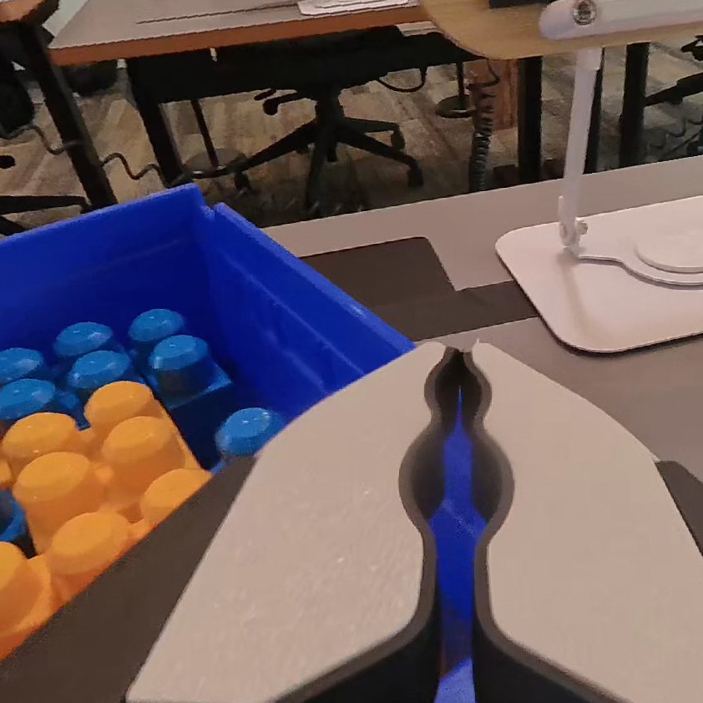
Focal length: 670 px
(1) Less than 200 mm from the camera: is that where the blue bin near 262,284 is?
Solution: No
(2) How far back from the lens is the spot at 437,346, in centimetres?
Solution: ~12.0 cm
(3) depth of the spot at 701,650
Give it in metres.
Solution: ~0.062 m
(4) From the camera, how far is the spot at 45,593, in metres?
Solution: ~0.248 m
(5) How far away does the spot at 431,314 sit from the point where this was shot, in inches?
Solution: ~17.0 in
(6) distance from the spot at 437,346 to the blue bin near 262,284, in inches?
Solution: ~8.6 in
